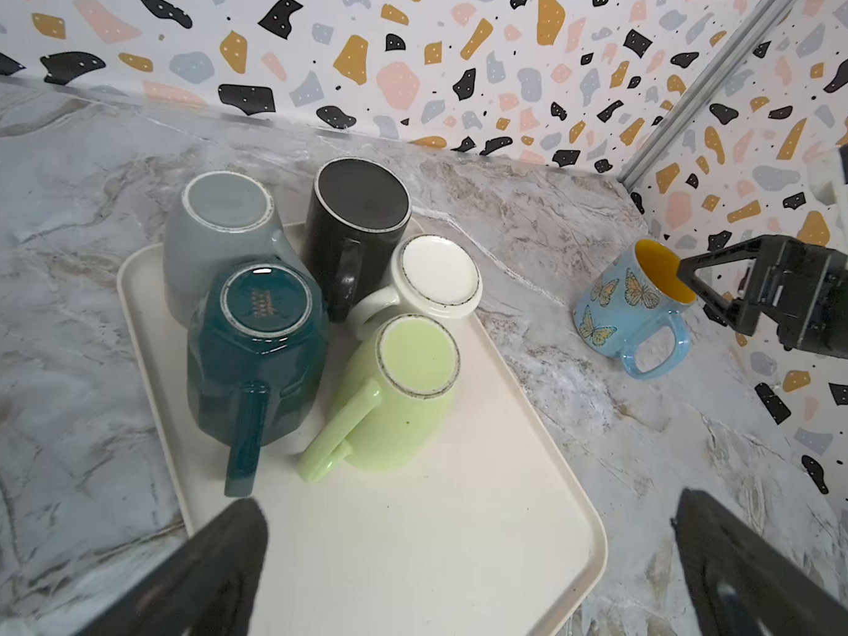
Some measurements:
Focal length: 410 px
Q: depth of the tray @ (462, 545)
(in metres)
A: The tray @ (462, 545) appears at a camera distance of 0.310 metres.
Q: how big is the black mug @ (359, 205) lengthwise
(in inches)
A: The longest side of the black mug @ (359, 205) is approximately 5.0 inches.
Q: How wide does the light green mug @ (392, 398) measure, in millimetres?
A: Edge to edge, the light green mug @ (392, 398) spans 69 millimetres.
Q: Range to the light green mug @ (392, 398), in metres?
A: The z-distance from the camera to the light green mug @ (392, 398) is 0.250 metres.
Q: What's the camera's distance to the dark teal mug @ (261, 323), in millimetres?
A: Measured from the camera, the dark teal mug @ (261, 323) is 221 millimetres away.
